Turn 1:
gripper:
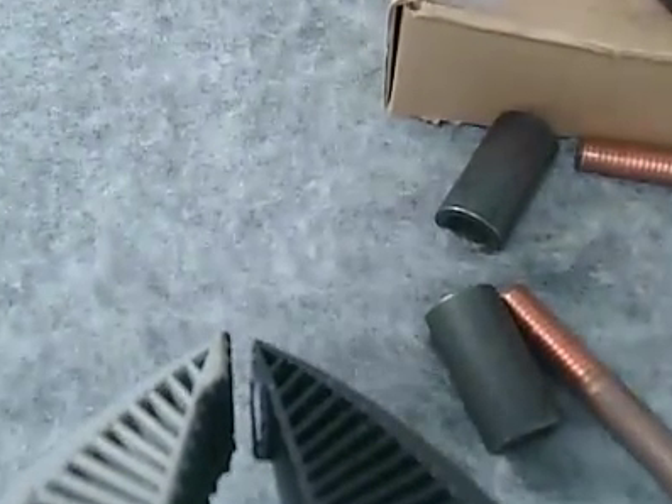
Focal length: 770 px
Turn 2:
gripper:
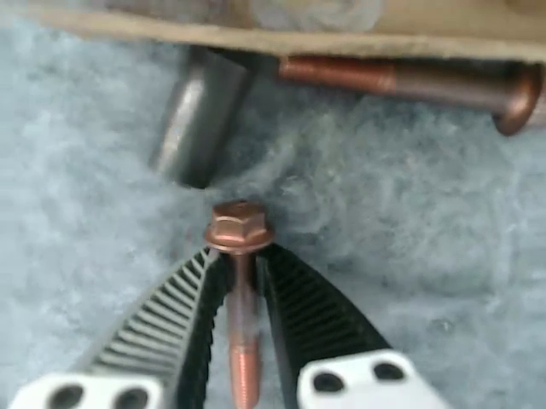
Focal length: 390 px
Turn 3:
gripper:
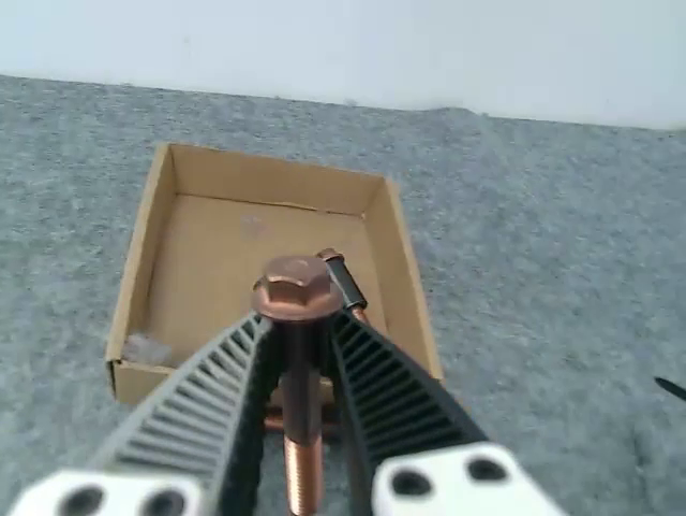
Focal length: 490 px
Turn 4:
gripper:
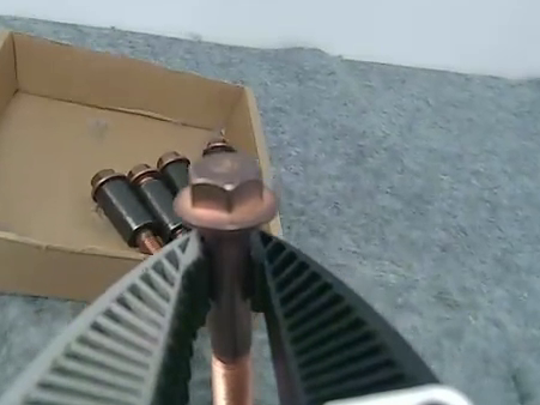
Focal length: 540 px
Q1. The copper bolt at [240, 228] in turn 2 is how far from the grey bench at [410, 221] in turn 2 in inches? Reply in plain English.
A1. From the grey bench at [410, 221] in turn 2 to the copper bolt at [240, 228] in turn 2 it is 2 in.

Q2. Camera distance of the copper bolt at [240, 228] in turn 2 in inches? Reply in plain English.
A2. The copper bolt at [240, 228] in turn 2 appears at a camera distance of 4 in.

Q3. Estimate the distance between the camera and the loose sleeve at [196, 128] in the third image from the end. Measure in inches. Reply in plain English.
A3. The camera is separated from the loose sleeve at [196, 128] in the third image from the end by 4 in.

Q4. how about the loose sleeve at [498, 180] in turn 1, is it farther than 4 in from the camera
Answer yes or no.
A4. yes

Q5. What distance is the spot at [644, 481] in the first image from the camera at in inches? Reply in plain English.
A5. The camera depth at the spot at [644, 481] in the first image is 7 in.

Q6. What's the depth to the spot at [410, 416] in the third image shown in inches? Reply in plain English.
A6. From where the picture was taken, the spot at [410, 416] in the third image shown is about 3 in away.

